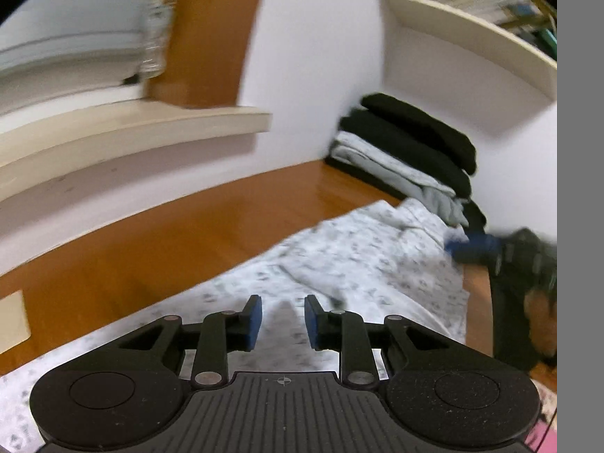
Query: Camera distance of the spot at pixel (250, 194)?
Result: Roughly 36.3 cm.
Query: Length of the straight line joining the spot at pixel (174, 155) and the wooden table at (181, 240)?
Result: Around 10.5 cm, point to point.
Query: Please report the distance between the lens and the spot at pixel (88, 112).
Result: 20.1 cm or so.
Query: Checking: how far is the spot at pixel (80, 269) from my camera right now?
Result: About 18.3 cm.
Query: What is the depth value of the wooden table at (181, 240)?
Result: Depth: 25.1 cm.
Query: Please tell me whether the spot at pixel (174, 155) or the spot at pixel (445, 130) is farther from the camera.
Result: The spot at pixel (445, 130) is the more distant one.
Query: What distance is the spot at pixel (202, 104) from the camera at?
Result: It's roughly 25.2 cm from the lens.
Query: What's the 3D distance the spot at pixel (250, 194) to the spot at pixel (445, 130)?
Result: 46.0 cm
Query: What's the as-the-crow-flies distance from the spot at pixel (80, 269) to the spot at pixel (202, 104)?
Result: About 21.3 cm apart.
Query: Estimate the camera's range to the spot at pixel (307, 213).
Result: It's about 35.8 cm away.
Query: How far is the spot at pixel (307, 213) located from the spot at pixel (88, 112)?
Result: Around 31.1 cm, point to point.
